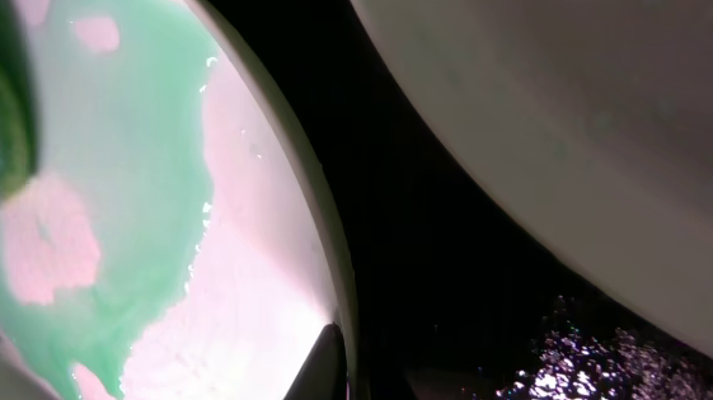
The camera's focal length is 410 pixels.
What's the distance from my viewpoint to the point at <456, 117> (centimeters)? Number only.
7.2
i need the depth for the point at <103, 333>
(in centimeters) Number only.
12.9
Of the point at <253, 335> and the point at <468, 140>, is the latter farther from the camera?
nope
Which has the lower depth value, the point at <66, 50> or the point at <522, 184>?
point at <522, 184>
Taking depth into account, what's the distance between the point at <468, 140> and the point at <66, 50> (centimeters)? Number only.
10.0
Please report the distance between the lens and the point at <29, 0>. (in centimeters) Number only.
10.2
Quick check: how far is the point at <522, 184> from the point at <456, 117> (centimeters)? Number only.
1.7
